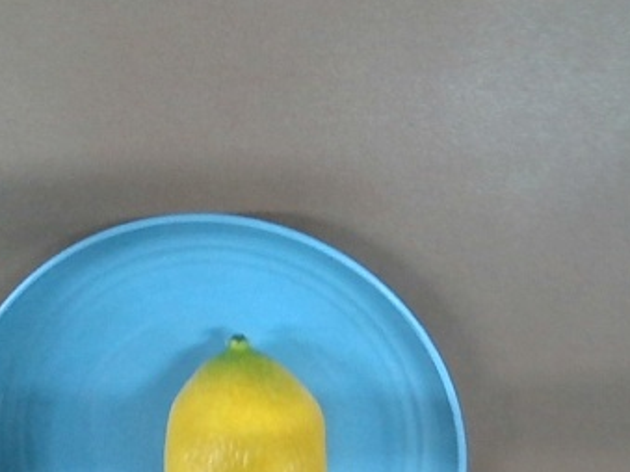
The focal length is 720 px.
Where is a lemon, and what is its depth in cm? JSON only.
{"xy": [246, 435], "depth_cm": 23.4}
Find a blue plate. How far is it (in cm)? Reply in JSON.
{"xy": [80, 365], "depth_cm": 28.0}
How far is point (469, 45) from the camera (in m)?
0.263
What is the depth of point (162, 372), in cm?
28.5
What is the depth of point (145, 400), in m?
0.287
